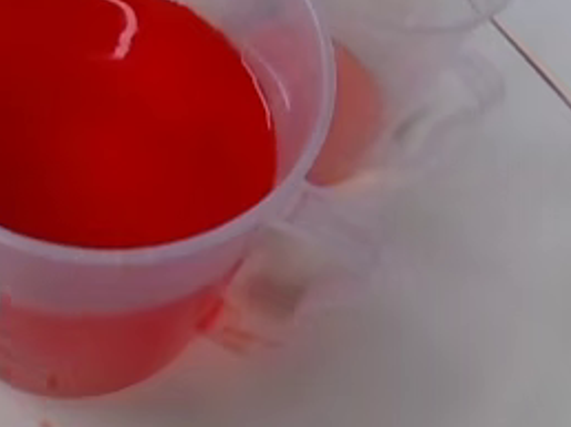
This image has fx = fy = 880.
The nearer to the camera, of the spot at pixel (120, 12) and the spot at pixel (556, 211), is the spot at pixel (120, 12).
